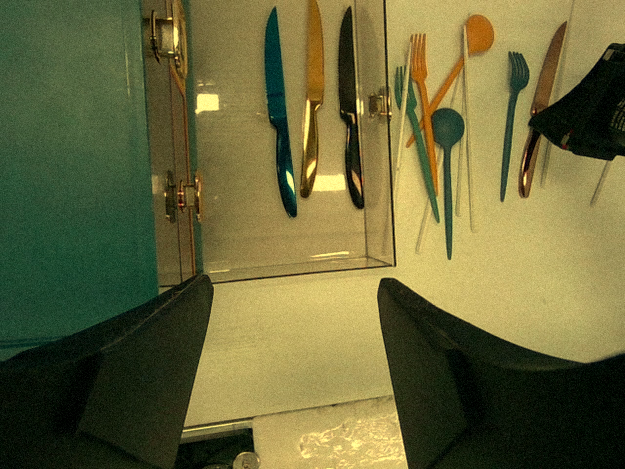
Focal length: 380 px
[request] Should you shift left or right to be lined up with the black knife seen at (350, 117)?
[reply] Right
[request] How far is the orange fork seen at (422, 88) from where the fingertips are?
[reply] 36.1 cm
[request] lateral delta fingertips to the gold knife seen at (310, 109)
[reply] 0.7 cm to the right
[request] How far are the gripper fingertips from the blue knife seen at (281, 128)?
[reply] 29.1 cm
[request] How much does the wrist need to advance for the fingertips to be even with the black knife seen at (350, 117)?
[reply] 28.9 cm
